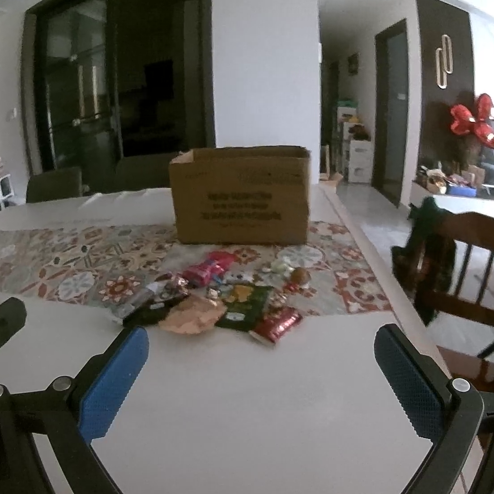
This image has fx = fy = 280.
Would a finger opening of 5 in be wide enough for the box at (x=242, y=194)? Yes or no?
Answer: no
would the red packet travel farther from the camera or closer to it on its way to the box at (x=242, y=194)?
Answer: farther
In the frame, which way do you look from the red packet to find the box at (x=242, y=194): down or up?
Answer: up
